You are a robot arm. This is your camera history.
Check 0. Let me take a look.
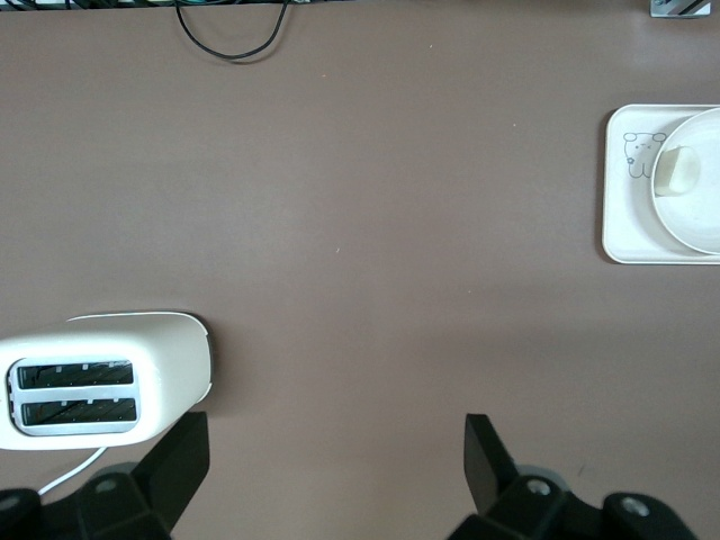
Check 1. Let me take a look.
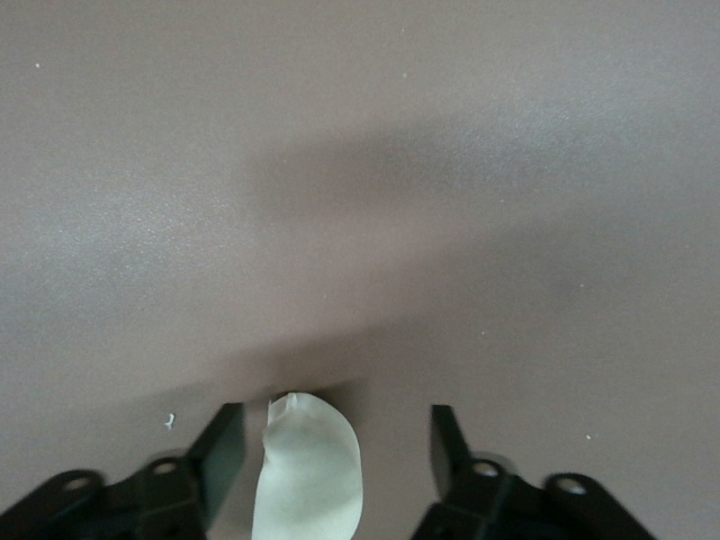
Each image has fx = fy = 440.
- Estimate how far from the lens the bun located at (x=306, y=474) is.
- ~0.154 meters
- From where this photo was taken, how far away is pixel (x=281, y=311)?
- ~0.183 meters
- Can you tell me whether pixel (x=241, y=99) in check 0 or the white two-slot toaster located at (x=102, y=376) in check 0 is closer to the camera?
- the white two-slot toaster located at (x=102, y=376) in check 0
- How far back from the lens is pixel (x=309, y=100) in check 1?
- ~0.171 meters
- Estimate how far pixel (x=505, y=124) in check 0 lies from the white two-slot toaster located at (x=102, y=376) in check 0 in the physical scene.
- ~0.613 meters
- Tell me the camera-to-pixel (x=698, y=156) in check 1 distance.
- ~0.197 meters
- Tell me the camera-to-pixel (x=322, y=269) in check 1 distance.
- ~0.182 meters
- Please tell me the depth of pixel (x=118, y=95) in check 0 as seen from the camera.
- ~0.608 meters
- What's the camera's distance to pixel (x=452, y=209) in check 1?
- ~0.186 meters
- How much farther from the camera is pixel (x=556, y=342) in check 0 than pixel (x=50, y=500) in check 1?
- 0.527 meters
